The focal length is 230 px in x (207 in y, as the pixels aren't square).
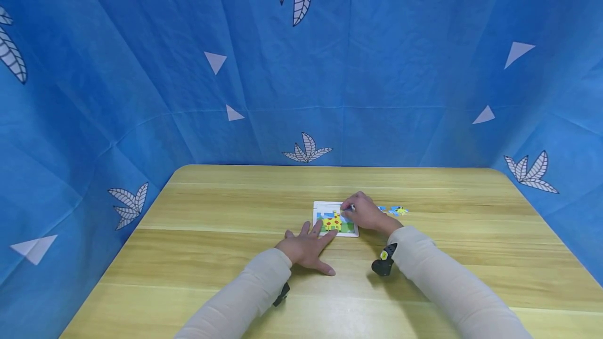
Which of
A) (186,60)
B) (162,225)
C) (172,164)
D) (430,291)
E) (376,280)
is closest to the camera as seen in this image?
(430,291)

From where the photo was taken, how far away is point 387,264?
42.7 centimetres

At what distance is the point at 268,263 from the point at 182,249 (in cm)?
27.9

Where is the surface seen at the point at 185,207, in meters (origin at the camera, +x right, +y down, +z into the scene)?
(-0.316, 0.118, 0.634)

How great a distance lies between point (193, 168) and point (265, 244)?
404 millimetres

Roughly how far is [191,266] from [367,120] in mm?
568

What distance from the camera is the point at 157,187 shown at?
671 mm

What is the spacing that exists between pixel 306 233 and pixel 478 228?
405 mm

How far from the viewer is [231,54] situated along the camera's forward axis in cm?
49.9

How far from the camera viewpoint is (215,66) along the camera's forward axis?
522 millimetres

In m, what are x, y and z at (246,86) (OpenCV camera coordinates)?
(-0.126, -0.222, 0.550)

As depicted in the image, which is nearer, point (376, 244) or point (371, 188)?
point (376, 244)

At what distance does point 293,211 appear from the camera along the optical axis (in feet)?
1.966

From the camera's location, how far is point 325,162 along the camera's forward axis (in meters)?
0.726

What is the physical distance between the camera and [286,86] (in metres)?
0.543

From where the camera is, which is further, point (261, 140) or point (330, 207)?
point (261, 140)

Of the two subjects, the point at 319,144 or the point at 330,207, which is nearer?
the point at 330,207

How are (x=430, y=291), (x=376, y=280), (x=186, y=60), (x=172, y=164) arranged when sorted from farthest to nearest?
(x=172, y=164), (x=186, y=60), (x=376, y=280), (x=430, y=291)

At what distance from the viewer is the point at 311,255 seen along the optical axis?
44.0 centimetres

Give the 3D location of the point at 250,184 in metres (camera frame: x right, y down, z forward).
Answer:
(-0.146, 0.049, 0.682)

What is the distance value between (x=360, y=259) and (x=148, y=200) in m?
0.586

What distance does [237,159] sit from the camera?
2.489ft

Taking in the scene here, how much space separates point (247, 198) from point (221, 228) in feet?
0.362
